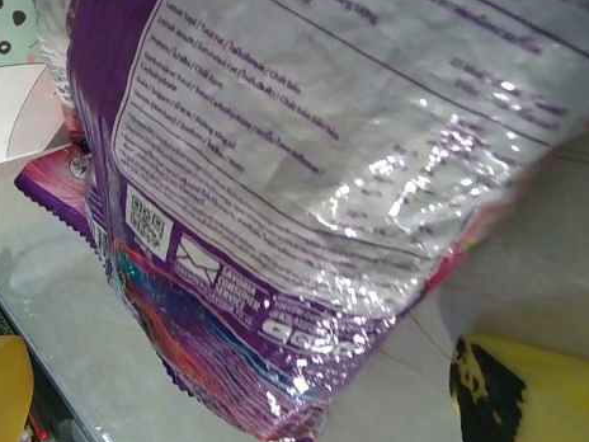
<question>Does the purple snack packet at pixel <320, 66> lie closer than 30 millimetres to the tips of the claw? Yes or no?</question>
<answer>no</answer>
